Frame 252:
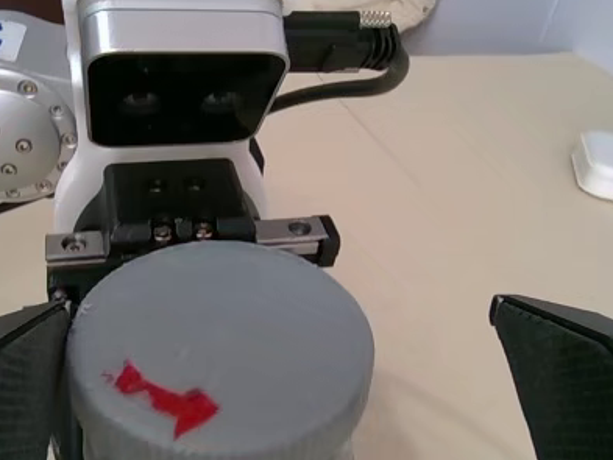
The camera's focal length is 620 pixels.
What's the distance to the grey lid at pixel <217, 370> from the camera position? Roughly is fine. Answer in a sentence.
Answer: From the lens, the grey lid at pixel <217, 370> is about 9 centimetres away.
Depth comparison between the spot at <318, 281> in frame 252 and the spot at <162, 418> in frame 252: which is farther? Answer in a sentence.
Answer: In terms of distance to the camera, between the spot at <318, 281> in frame 252 and the spot at <162, 418> in frame 252 the larger belongs to the spot at <318, 281> in frame 252.
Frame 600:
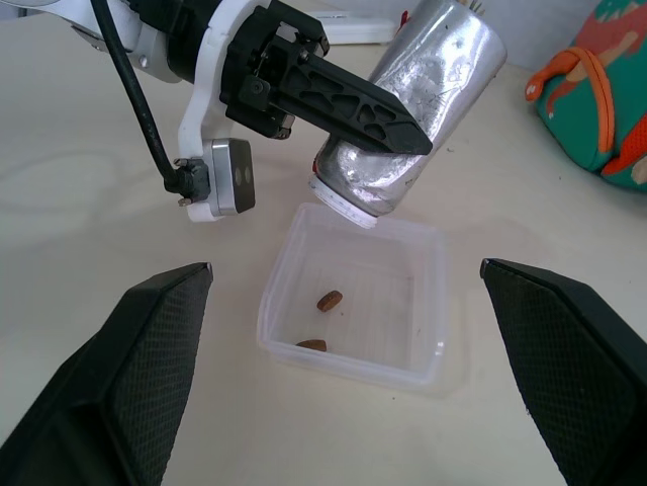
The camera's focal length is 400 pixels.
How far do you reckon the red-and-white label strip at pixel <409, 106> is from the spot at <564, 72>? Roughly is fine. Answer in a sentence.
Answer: The distance from the red-and-white label strip at pixel <409, 106> to the spot at <564, 72> is 40 centimetres.
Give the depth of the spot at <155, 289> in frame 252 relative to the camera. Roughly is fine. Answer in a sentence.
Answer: The spot at <155, 289> in frame 252 appears at a camera distance of 10 centimetres.
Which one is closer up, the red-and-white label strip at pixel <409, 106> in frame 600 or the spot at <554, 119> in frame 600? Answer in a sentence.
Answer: From the camera's viewpoint, the closer of the red-and-white label strip at pixel <409, 106> in frame 600 and the spot at <554, 119> in frame 600 is the red-and-white label strip at pixel <409, 106> in frame 600.
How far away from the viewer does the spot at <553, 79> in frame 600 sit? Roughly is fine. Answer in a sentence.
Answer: The camera sees the spot at <553, 79> in frame 600 at a depth of 49 centimetres.
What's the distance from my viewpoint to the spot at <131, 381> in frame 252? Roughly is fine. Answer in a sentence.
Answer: The camera is separated from the spot at <131, 381> in frame 252 by 8 centimetres.
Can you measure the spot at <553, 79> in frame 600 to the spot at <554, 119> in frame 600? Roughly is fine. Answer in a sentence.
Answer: From the spot at <553, 79> in frame 600 to the spot at <554, 119> in frame 600 it is 7 centimetres.
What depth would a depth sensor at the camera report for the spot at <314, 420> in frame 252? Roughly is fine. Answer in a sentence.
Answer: The spot at <314, 420> in frame 252 is at a depth of 8 centimetres.
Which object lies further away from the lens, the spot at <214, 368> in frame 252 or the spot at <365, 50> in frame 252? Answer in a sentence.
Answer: Comparing how far the spot at <214, 368> in frame 252 and the spot at <365, 50> in frame 252 are from the camera, the farther is the spot at <365, 50> in frame 252.
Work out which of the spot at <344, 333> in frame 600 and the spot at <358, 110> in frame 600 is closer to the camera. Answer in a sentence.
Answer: When the spot at <344, 333> in frame 600 and the spot at <358, 110> in frame 600 are compared by distance to the camera, the closer is the spot at <358, 110> in frame 600.
